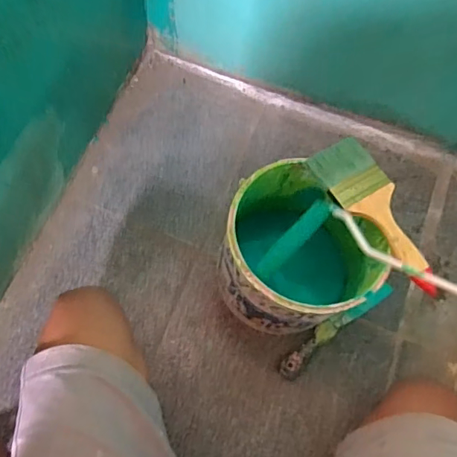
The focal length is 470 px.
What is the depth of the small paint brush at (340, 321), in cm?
65.9
